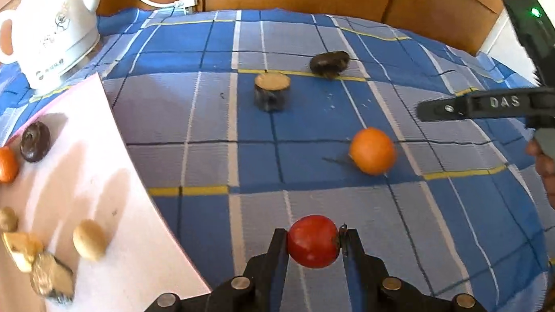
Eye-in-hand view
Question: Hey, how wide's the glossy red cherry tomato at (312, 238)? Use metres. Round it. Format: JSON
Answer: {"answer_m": 0.02}

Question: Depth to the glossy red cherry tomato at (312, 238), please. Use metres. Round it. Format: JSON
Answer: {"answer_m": 0.11}

